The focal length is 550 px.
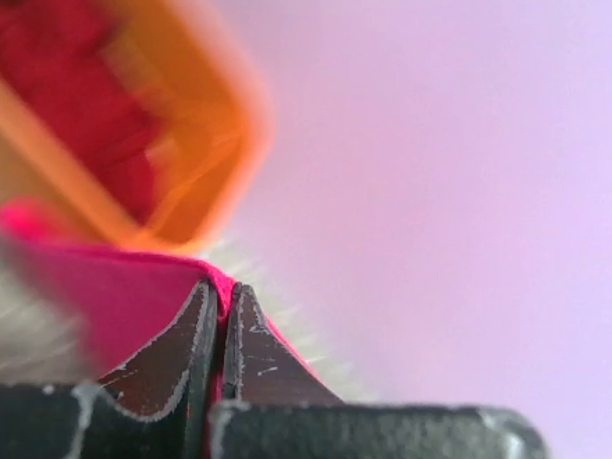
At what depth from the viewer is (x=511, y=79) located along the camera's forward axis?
1.786 ft

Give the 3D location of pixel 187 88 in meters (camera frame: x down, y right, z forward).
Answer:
(-0.165, -0.139, 0.625)

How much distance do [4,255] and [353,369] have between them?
0.591 meters

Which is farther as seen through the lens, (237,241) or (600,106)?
(237,241)

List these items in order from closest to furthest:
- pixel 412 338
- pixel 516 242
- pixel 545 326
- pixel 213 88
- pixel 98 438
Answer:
1. pixel 98 438
2. pixel 213 88
3. pixel 516 242
4. pixel 545 326
5. pixel 412 338

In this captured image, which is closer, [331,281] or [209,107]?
[209,107]

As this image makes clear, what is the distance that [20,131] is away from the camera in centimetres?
38.2

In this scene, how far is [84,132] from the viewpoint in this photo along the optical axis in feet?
1.603

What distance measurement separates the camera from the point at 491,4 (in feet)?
1.652

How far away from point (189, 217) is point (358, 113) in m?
0.219

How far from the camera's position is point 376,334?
843 mm

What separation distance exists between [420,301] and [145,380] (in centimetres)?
72.1

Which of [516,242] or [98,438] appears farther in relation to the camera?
[516,242]

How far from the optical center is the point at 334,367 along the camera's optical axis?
0.911m

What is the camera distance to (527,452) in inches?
1.31

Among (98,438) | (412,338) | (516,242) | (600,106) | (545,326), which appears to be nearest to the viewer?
(98,438)

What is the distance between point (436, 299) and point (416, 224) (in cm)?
13.6

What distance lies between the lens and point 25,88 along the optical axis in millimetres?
443

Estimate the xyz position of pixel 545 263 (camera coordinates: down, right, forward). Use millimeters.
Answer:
(41, 286, 682)

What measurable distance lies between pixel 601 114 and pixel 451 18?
0.173m

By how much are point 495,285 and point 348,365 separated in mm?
294

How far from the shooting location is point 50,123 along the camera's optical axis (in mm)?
458

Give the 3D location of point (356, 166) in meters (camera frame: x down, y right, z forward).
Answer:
(-0.074, 0.058, 0.650)
